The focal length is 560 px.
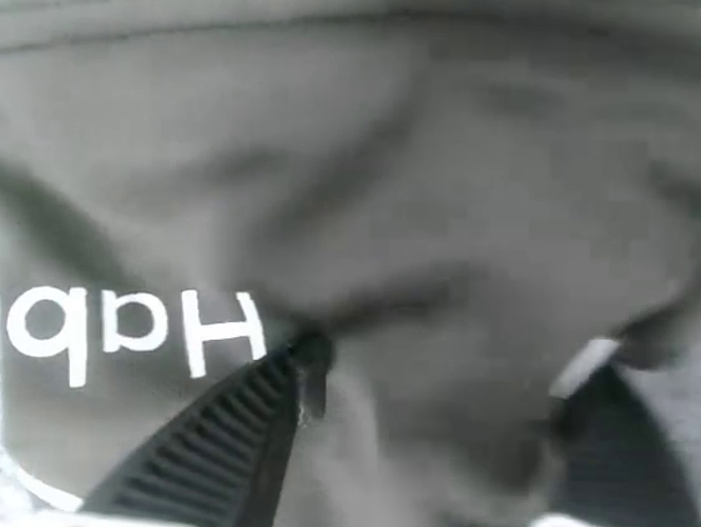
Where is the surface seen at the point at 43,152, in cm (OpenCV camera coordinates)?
(-6.6, -2.4, 12.2)

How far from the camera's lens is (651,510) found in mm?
80

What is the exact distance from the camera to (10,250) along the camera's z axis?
12.6cm

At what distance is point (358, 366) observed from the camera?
0.405 feet

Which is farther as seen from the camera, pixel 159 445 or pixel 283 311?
pixel 283 311

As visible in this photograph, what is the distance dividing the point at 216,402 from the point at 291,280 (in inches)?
1.19

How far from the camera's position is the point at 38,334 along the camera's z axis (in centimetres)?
13.0

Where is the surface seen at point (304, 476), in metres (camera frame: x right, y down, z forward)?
(-0.010, 0.049, 0.130)

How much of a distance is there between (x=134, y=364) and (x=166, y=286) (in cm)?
2.0

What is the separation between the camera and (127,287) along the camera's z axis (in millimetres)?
128

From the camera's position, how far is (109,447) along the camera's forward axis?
13.1 centimetres

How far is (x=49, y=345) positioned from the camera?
0.426 ft

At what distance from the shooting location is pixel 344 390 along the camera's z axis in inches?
4.90
